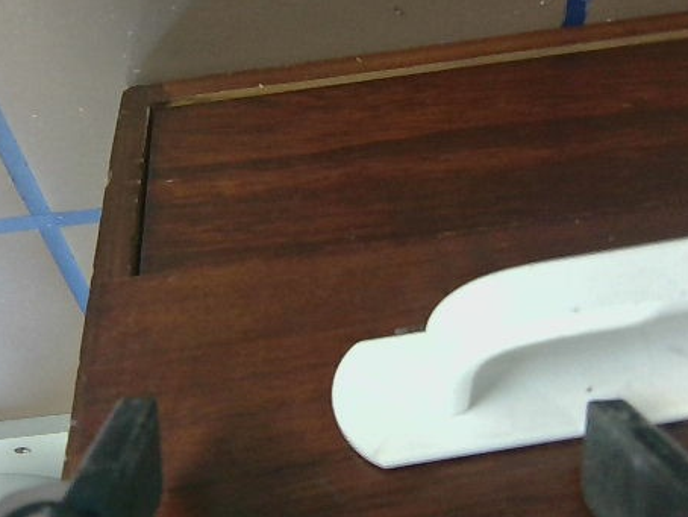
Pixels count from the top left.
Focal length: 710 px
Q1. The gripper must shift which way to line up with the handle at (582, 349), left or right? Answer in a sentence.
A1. Relative to my fingers, the handle at (582, 349) is on my right.

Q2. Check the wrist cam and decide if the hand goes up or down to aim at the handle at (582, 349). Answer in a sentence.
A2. To face the handle at (582, 349) head-on, the arm should shift in its camera frame up.

